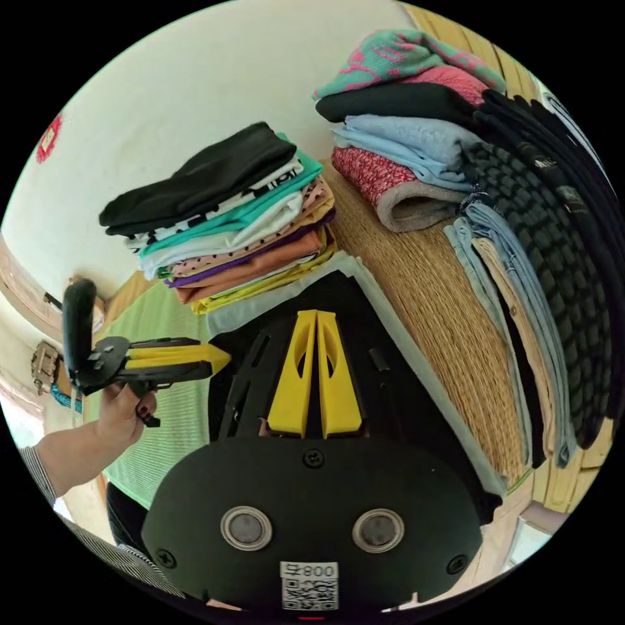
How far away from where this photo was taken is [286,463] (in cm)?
4.3

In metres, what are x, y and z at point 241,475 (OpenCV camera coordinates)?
(-0.021, 0.045, 0.038)

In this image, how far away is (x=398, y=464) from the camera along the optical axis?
42 millimetres

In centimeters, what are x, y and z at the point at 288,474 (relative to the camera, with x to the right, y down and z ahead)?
(-0.8, 4.4, 4.0)

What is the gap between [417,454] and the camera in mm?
43

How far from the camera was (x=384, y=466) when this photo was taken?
1.63 inches

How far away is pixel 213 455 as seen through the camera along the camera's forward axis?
4.2cm

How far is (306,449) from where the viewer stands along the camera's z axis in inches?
1.85

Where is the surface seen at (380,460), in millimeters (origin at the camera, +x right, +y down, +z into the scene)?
(19, 43, 43)

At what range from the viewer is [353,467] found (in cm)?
4.2

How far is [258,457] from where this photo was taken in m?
0.04

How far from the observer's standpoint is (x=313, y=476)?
40 mm
